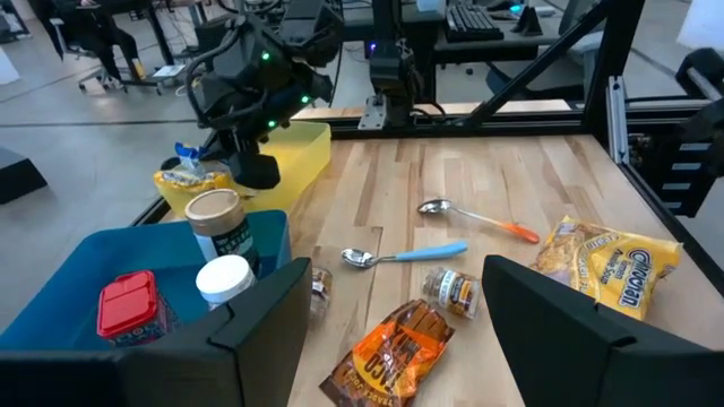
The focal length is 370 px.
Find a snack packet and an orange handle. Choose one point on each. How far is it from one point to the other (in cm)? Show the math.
Snack packet: at (376, 378), depth ≈ 32.5 cm
Orange handle: at (526, 233), depth ≈ 46.9 cm
Gap across the image ≈ 23.0 cm
Depth gap = 46.9 − 32.5 = 14.4 cm
Distance = √(gap across the image² + depth gap²) = √(23.0² + 14.4²) = 27.1 cm
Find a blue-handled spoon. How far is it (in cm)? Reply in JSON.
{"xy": [358, 258], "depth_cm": 45.1}
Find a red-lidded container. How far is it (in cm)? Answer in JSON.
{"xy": [137, 317], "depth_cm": 31.6}
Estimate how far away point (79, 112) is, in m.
3.864
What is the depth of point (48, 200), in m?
2.460
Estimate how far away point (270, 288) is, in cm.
8.2
